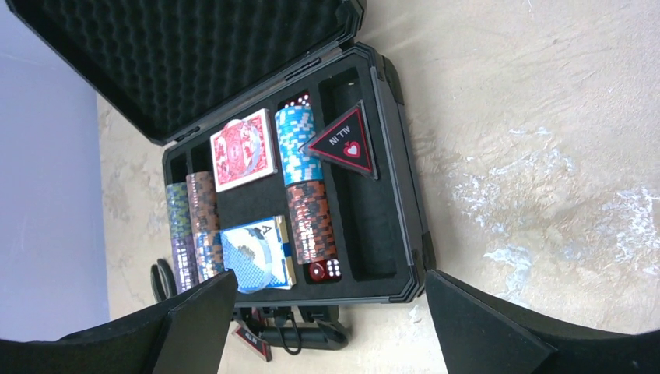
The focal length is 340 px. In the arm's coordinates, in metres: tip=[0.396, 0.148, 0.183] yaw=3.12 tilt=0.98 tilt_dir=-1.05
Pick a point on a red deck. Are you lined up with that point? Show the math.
Red deck: pixel (243, 149)
Where the gripper would land if it went straight down: (454, 243)
Gap right in the picture ≈ -0.184 m
Gap up in the picture ≈ 0.089 m
Picture right, in the arm's axes = (cos(yaw), sin(yaw)) = (cos(3.12), sin(3.12)) = (-1.000, 0.022)
Picture up, in the arm's axes = (-sin(yaw), cos(yaw)) = (-0.022, -1.000)
Move = gap right * picture right + gap up * picture up = -0.184 * (-1.000, 0.022) + 0.089 * (-0.022, -1.000) = (0.182, -0.093) m
Target = tip + move = (0.396, 0.148) + (0.182, -0.093) = (0.578, 0.055) m
Distance to move = sqrt(0.182^2 + (-0.093)^2) = 0.204 m
Lined up (within 0.02 m)? 0.204 >= 0.02, so no
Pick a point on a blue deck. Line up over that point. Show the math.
Blue deck: pixel (258, 254)
Where the gripper would land if it went straight down: (454, 243)
Gap right in the picture ≈ -0.162 m
Gap up in the picture ≈ -0.013 m
Picture right, in the arm's axes = (cos(yaw), sin(yaw)) = (cos(3.12), sin(3.12)) = (-1.000, 0.022)
Picture up, in the arm's axes = (-sin(yaw), cos(yaw)) = (-0.022, -1.000)
Move = gap right * picture right + gap up * picture up = -0.162 * (-1.000, 0.022) + (-0.013) * (-0.022, -1.000) = (0.162, 0.009) m
Target = tip + move = (0.396, 0.148) + (0.162, 0.009) = (0.558, 0.157) m
Distance to move = sqrt(0.162^2 + 0.009^2) = 0.162 m
Lined up to begin with (within 0.02 m)? 0.162 >= 0.02, so no
